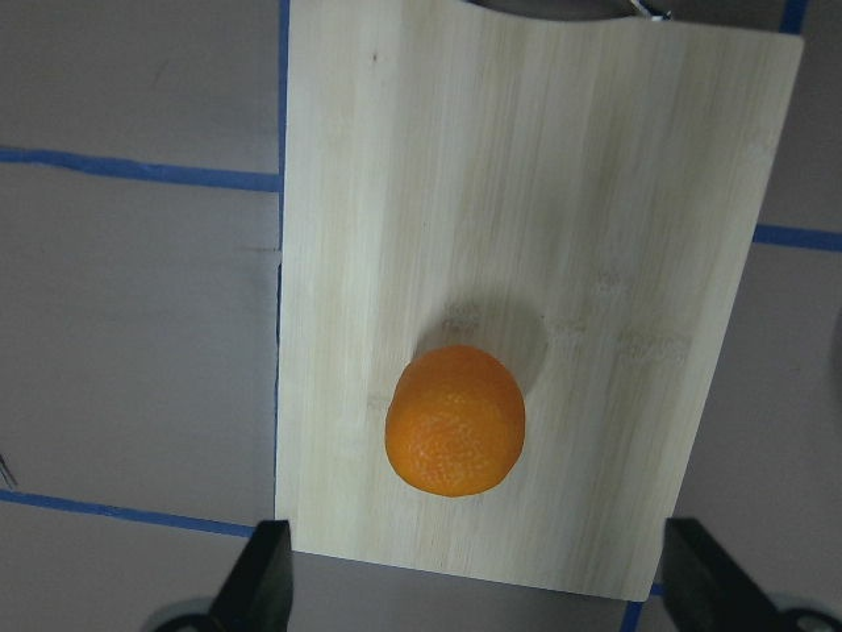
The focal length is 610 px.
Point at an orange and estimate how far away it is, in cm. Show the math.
Location: (455, 418)
Edge pixels: (455, 345), (455, 497)
Size in the image = 497 - 345 = 152 px
Actual size ~ 6.9 cm
Depth = focal length * actual size / size in the image = 610 * 6.9 / 152 = 27.7 cm
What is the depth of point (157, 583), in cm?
41.6
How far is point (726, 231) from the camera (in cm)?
28.6
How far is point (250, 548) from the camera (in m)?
0.132
